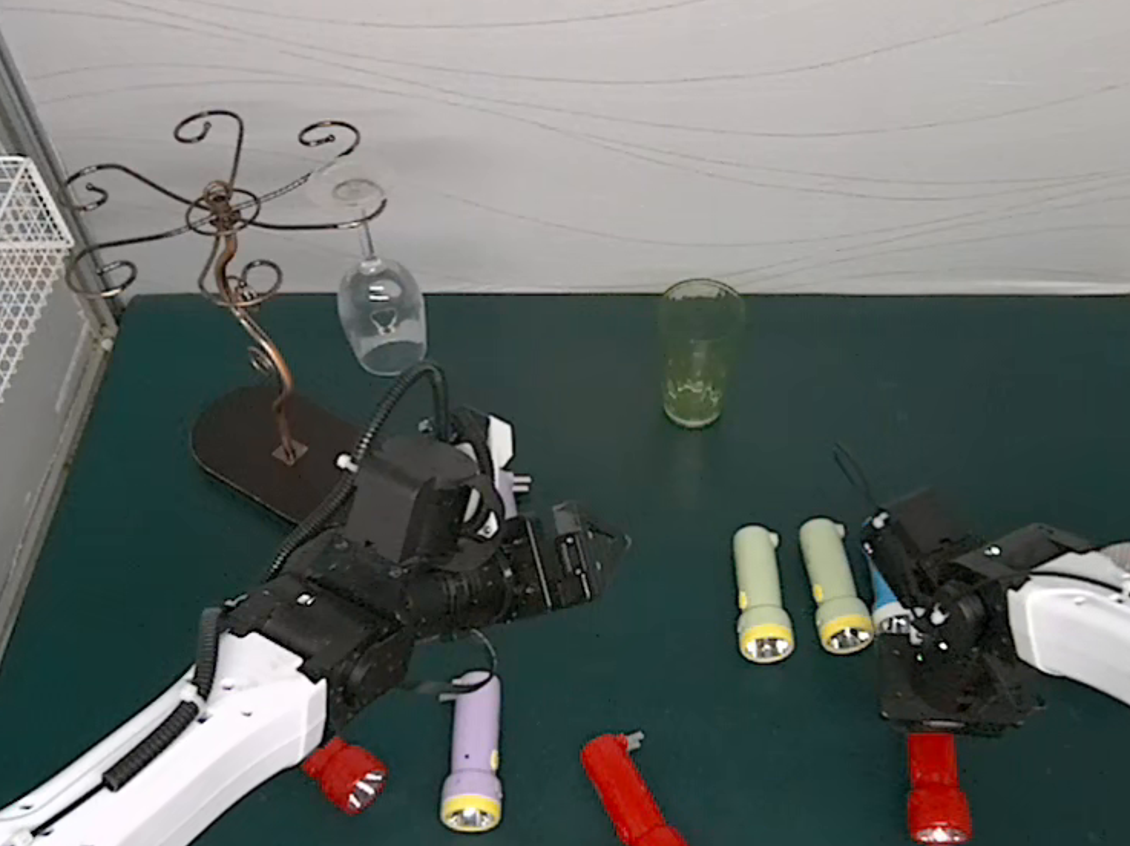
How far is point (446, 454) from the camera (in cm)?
66.5
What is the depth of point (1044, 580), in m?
0.638
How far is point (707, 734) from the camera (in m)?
0.911
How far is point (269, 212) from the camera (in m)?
0.862
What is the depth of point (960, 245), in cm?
122.5
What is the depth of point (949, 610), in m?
0.677
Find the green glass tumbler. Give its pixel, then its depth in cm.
(701, 321), 107.0 cm
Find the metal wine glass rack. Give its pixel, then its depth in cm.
(221, 213), 85.9 cm
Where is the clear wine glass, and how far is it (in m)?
(385, 302), 0.915 m
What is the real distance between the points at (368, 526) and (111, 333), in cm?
75.2
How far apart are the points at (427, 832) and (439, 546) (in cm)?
34.6
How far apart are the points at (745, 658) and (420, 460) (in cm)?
42.7
